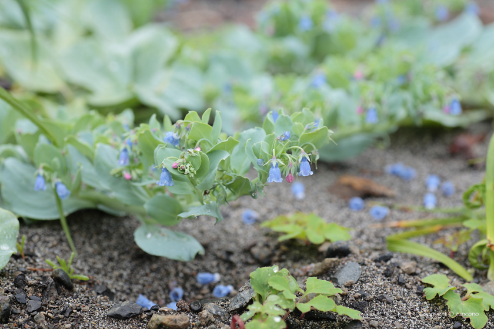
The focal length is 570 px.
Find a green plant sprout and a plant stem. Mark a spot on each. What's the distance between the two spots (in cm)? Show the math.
Green plant sprout: pixel (307, 228), depth ≈ 32.0 cm
Plant stem: pixel (64, 223), depth ≈ 31.3 cm
Difference across the image ≈ 13.5 cm
Depth difference = 32.0 − 31.3 = 0.7 cm
Total distance = √(difference across the image² + depth difference²) = √(13.5² + 0.7²) = 13.5 cm
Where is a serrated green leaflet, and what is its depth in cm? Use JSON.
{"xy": [437, 285], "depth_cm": 28.0}
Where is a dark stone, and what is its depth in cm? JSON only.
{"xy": [124, 310], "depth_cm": 27.8}
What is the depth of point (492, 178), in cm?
30.6
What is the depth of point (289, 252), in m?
0.334
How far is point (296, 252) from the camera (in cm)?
33.4
